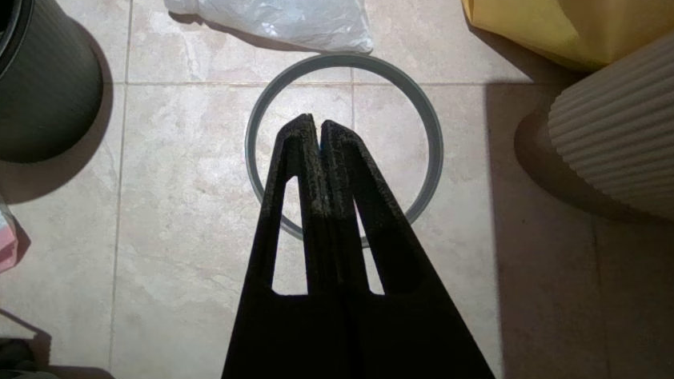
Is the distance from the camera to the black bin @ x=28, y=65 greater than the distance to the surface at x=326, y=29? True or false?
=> false
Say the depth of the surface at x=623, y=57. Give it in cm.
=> Looks like 53.1 centimetres.
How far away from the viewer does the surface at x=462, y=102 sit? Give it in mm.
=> The depth is 697 millimetres.
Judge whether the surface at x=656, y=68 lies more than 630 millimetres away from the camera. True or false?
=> false
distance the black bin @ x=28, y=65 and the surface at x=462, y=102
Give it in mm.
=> roughly 517 millimetres
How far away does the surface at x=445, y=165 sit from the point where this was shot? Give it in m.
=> Its depth is about 0.685 metres.
